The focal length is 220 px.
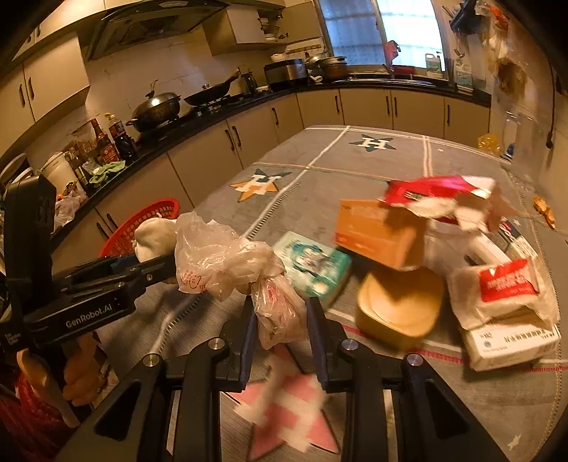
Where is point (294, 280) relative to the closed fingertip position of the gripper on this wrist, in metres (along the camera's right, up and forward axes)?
(0.011, 0.007, 0.054)

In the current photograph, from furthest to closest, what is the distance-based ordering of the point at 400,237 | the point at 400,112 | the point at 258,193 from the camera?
the point at 400,112, the point at 258,193, the point at 400,237

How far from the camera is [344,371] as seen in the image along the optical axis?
0.216ft

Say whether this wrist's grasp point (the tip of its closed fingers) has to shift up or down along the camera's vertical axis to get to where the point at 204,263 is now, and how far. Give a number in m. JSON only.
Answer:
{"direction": "up", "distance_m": 0.026}

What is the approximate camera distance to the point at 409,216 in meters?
0.123

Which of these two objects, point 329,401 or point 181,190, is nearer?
point 329,401

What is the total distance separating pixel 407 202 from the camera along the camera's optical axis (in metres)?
0.119

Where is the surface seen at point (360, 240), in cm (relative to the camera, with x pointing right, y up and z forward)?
(6.6, 0.4, 16.9)

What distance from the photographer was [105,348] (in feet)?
0.596

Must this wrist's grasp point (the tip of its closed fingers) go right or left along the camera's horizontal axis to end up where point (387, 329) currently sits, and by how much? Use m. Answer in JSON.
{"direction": "right", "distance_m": 0.072}

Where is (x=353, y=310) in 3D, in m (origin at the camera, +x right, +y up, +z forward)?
(0.062, -0.054, 0.171)

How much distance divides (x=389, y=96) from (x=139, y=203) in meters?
1.533

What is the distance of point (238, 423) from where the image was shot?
119 mm

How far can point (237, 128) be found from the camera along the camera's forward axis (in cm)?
106.8

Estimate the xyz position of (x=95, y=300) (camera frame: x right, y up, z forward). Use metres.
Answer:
(-0.103, -0.031, 0.086)

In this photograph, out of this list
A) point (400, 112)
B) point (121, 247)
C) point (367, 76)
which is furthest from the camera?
point (367, 76)

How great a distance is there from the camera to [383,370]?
0.209ft

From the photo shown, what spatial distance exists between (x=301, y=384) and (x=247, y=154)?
49.38 inches

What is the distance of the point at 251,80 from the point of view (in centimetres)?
142.2

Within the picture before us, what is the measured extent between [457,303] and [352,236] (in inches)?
4.45

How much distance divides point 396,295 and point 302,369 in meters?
0.088

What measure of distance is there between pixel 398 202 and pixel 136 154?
109.2 cm

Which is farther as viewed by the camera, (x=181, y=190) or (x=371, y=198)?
(x=181, y=190)

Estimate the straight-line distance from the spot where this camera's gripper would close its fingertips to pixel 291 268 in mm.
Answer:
64

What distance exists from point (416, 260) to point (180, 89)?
1702 mm

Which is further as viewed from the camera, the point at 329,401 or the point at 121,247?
the point at 121,247

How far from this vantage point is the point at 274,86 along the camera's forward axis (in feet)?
4.564
